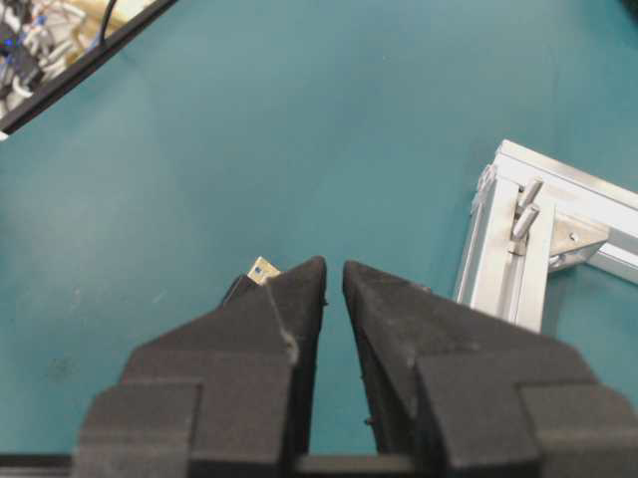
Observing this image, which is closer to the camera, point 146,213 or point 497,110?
point 146,213

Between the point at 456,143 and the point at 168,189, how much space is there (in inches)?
6.47

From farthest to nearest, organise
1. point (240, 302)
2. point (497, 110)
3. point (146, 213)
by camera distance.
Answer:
point (497, 110) > point (146, 213) > point (240, 302)

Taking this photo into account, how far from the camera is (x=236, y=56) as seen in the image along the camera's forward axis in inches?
14.51

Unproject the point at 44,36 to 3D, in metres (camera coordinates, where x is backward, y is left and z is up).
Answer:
(-1.148, 0.480, 0.376)

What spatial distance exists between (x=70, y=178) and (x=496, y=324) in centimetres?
23.2

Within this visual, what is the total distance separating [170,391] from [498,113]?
13.77 inches

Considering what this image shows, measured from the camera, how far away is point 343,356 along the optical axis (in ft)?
0.85

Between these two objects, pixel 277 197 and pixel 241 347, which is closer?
pixel 241 347

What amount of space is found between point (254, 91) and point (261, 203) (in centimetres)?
8.2

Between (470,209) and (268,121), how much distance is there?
114 millimetres

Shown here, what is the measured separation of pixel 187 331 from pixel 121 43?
28.9 cm

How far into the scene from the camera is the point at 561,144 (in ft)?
1.27

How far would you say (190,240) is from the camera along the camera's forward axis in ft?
0.92

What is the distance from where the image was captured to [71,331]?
0.788 ft

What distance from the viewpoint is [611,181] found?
0.38 m

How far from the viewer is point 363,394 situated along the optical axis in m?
0.25

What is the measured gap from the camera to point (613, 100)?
432 millimetres

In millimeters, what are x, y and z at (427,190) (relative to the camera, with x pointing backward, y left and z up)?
(-333, -58, 29)

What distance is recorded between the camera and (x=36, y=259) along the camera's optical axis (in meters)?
0.26

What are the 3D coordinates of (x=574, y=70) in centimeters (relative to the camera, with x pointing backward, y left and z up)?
(-44.5, -17.8, 12.2)

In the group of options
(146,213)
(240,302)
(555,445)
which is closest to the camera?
(555,445)
